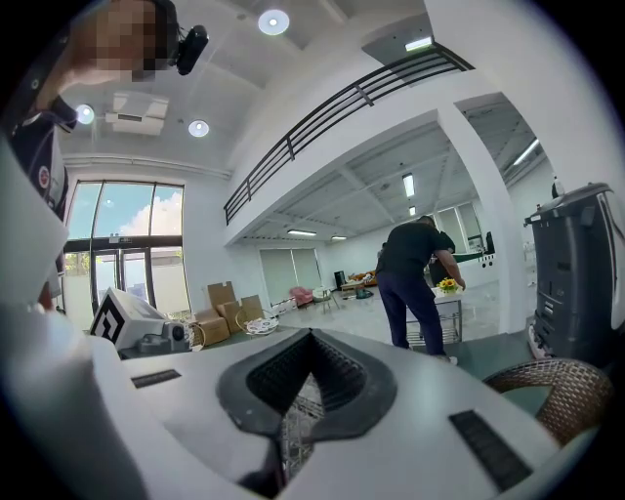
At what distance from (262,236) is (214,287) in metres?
1.912

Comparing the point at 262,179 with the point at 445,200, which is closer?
the point at 262,179

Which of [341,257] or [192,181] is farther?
[341,257]

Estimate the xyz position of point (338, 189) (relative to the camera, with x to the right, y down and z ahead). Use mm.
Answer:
(467, -1205, 2626)

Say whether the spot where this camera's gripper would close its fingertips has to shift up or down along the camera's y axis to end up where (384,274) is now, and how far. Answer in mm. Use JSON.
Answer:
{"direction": "down", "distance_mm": 92}

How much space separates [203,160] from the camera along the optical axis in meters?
3.028

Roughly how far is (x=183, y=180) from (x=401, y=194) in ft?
18.054

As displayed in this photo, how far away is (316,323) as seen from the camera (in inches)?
119.46

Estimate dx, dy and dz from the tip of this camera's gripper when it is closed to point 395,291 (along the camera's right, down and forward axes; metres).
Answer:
(0.555, 0.201, 0.798)

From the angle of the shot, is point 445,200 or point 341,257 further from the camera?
point 341,257

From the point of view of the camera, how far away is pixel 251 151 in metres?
2.780

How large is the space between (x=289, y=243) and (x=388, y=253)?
426.0 centimetres

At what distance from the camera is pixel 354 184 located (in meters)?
2.299

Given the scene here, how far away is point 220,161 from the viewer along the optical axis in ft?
10.838

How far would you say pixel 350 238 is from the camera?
5782 millimetres

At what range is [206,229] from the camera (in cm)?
317.5

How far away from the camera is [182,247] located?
275.0 centimetres

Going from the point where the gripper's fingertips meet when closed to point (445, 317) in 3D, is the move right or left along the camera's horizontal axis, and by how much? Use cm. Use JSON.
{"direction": "right", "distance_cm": 122.1}

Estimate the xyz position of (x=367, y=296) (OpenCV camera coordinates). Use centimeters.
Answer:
(163.4, 128.6, 421.6)

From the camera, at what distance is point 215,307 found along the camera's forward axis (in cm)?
284.3

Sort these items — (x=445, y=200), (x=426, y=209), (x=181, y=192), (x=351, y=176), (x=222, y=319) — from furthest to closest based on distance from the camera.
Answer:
1. (x=426, y=209)
2. (x=445, y=200)
3. (x=181, y=192)
4. (x=222, y=319)
5. (x=351, y=176)

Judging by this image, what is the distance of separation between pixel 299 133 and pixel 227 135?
2183 mm

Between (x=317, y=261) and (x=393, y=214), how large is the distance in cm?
315.2

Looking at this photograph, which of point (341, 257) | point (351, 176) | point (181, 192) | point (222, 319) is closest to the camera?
point (351, 176)

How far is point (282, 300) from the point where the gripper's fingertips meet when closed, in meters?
4.683

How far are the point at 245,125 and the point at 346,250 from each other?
521.4 centimetres

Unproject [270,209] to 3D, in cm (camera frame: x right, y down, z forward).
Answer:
(-73.7, -75.3, 238.5)
